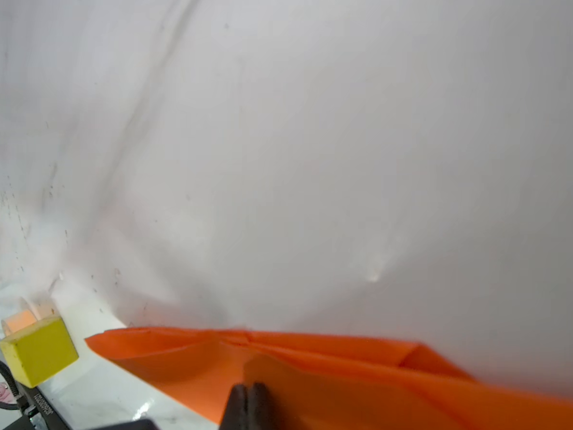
the surface at (123, 18) to the surface at (28, 162) straight line - 11.8 cm
the surface at (184, 338) to the surface at (306, 342) straight line - 5.1 cm
the surface at (232, 409) to the surface at (324, 379) straight line - 2.4 cm
